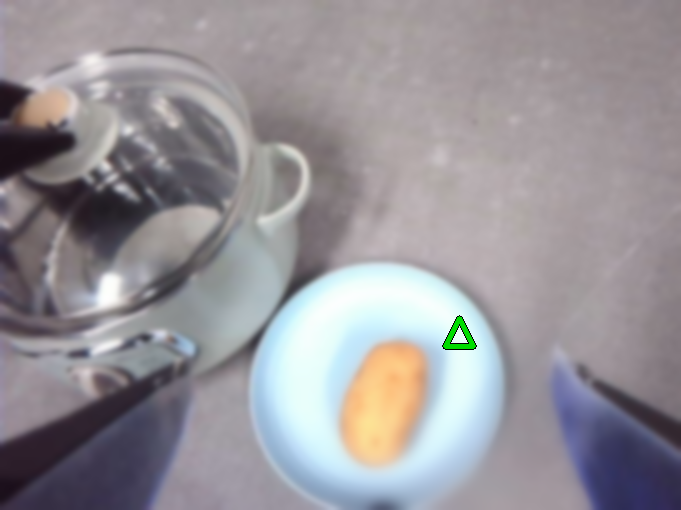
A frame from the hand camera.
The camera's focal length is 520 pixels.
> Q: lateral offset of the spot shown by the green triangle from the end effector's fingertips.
0.071 m right.
